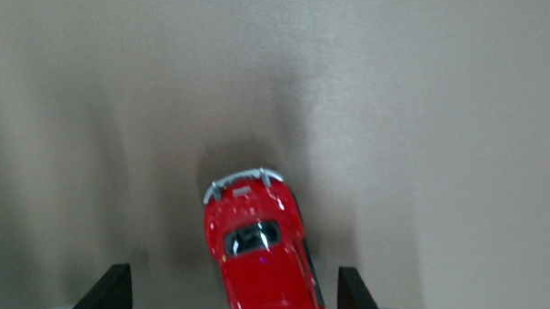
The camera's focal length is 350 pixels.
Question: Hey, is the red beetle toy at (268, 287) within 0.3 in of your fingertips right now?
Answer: no

